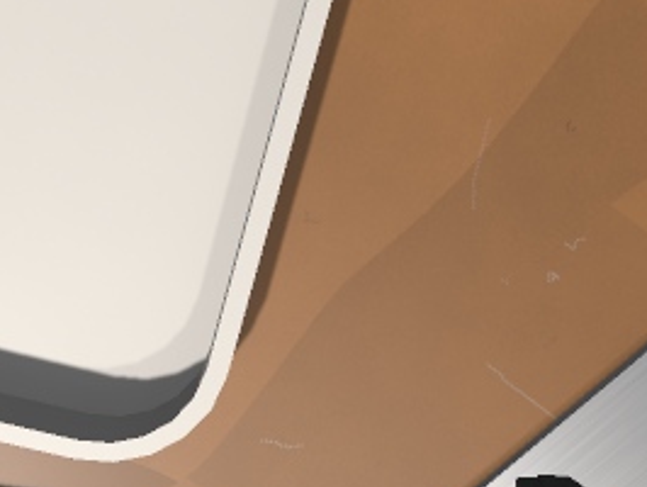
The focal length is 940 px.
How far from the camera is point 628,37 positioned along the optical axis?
189 mm

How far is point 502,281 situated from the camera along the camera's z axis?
0.203 m

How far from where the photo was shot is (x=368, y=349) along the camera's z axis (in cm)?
20.6

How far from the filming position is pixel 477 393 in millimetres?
210
